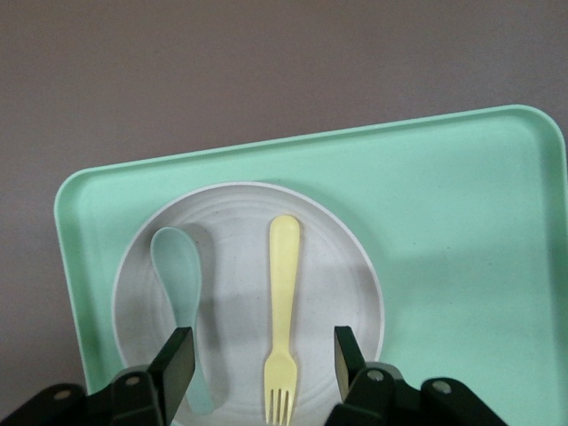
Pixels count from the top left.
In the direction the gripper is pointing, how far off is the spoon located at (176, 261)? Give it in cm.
The spoon located at (176, 261) is 9.2 cm ahead.
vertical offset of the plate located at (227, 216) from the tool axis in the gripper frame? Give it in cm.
You'd move 4.6 cm up.
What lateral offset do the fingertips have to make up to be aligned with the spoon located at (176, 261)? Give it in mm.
Maybe 69 mm left.
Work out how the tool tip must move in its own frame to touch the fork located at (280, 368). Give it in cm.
Go 0.8 cm right, 7.0 cm down and 9.2 cm forward.
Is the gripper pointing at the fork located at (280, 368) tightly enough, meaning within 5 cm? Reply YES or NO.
NO
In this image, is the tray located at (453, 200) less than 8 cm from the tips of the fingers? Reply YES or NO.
NO
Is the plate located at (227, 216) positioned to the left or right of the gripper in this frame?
Confirmed: left.
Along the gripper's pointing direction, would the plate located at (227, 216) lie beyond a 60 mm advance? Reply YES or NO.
YES
